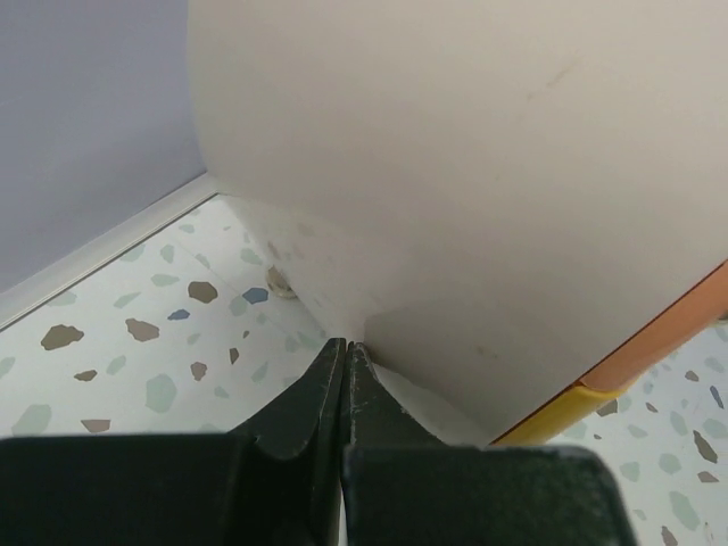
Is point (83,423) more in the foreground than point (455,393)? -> no
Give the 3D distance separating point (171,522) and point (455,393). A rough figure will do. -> 95 millimetres
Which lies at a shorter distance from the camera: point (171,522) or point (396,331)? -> point (171,522)
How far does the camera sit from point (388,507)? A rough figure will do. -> 31 millimetres
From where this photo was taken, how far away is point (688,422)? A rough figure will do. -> 296 millimetres
